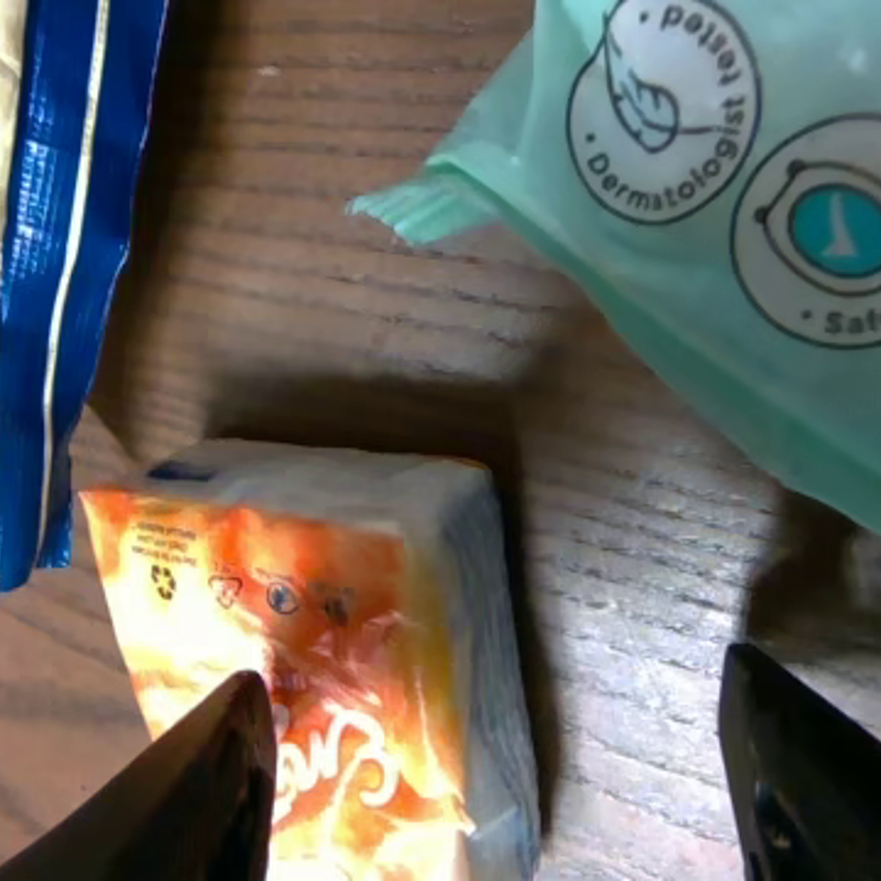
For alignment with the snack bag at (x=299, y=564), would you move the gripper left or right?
left
